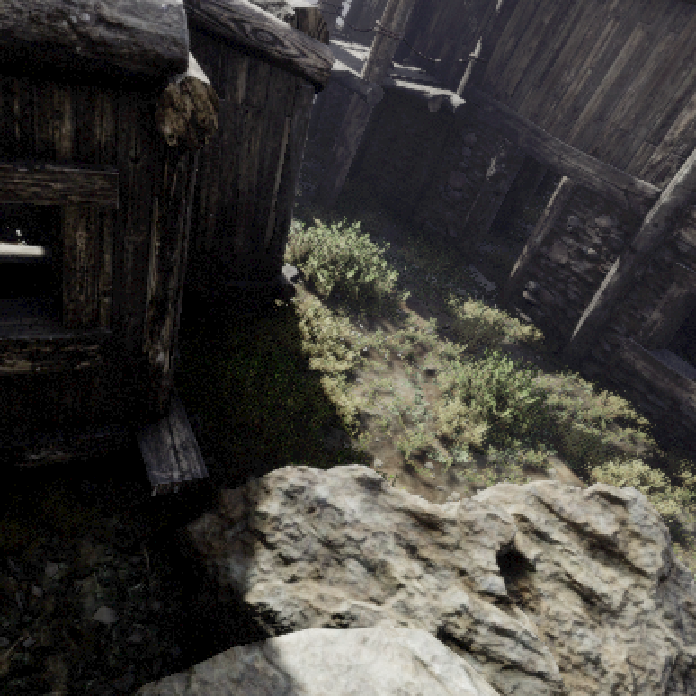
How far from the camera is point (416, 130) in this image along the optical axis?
12.9 metres

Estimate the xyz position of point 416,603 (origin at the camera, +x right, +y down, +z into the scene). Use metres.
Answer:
(0.43, 1.69, 3.74)

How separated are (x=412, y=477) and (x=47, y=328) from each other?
3.96 m

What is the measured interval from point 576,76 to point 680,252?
3415mm

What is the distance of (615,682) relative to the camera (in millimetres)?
3804

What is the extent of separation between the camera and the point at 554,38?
10263 mm

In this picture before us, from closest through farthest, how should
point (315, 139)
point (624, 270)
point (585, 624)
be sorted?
point (585, 624) → point (624, 270) → point (315, 139)

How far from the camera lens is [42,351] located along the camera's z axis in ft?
12.3

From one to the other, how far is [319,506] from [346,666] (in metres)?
1.17

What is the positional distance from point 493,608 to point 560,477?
3.65 m

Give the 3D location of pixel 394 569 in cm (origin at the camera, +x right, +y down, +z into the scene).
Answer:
(30, 151, 387)

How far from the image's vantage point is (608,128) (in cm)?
944

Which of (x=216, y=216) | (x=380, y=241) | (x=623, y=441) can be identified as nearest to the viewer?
(x=216, y=216)

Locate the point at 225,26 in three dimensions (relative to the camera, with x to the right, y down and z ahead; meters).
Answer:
(-1.19, -3.00, 5.57)

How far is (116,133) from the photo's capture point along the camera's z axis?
11.2 ft

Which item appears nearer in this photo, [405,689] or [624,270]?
[405,689]

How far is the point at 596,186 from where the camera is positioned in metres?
9.46

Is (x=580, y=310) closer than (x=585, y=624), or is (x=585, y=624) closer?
(x=585, y=624)

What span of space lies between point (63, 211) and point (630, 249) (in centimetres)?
790

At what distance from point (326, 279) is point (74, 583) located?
579cm

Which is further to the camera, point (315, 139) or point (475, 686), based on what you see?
point (315, 139)

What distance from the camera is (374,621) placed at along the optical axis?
359cm

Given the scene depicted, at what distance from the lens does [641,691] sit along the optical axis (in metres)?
3.82
